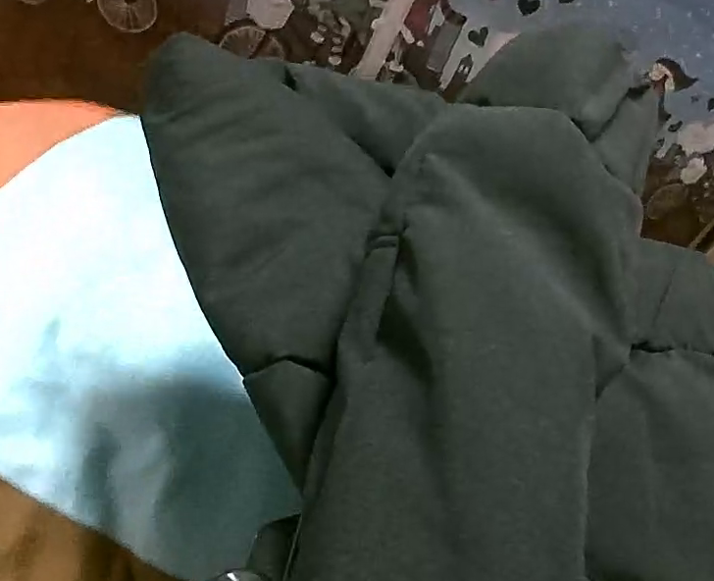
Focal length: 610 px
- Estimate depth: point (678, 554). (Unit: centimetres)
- 11.5 centimeters
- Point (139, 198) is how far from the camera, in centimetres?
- 32.2 centimeters
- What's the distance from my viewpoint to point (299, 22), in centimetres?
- 70.5 centimeters
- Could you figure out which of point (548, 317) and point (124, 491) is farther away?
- Point (124, 491)
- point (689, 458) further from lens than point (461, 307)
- Yes
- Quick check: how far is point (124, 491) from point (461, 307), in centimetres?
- 19.7 centimeters
